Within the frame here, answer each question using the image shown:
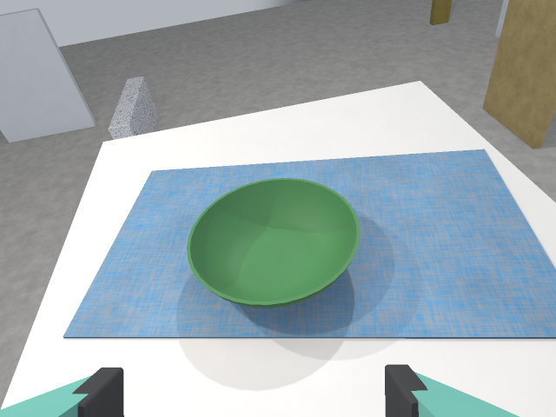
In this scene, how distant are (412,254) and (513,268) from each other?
86 millimetres

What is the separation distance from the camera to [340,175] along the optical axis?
0.472m

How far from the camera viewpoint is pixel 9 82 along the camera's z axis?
2.361 metres

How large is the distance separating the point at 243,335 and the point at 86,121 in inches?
106.15

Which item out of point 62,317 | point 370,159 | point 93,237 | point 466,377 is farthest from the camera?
point 370,159

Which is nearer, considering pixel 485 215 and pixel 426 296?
pixel 426 296

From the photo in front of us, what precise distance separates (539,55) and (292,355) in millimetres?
1939

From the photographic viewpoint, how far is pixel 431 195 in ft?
1.390

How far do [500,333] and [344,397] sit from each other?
0.438ft

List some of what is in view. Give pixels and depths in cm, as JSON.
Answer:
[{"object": "bowl", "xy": [274, 242], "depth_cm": 39.6}]

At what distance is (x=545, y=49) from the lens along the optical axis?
5.350ft

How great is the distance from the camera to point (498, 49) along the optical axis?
192.1 cm

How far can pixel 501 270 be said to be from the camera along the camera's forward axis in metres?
0.340

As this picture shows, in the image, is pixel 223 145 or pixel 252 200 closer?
pixel 252 200

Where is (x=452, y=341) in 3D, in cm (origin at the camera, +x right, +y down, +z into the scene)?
(13.8, 10.5, 30.0)

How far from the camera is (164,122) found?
8.321 ft

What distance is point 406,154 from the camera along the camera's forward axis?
487 millimetres

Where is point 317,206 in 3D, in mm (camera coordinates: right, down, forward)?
(42, -2, 399)
